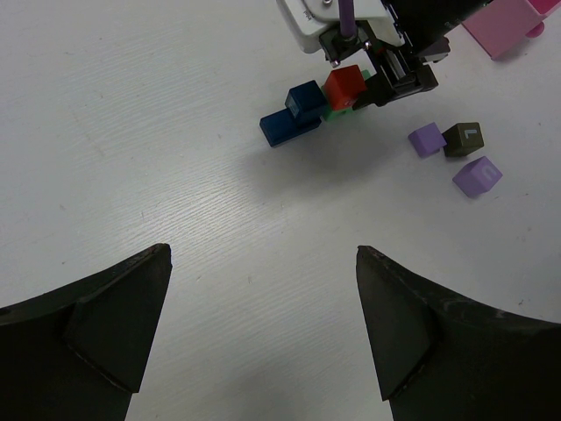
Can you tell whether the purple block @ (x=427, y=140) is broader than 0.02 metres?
Yes.
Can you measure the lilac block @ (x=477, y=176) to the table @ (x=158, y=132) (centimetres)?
Roughly 34.0 centimetres.
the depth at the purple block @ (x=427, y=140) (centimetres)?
Roughly 38.2 centimetres.
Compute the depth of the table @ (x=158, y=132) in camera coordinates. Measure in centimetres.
35.4 centimetres.
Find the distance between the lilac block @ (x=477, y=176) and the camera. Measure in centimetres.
36.5 centimetres.
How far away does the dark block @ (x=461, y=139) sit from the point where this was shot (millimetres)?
About 373 millimetres from the camera.
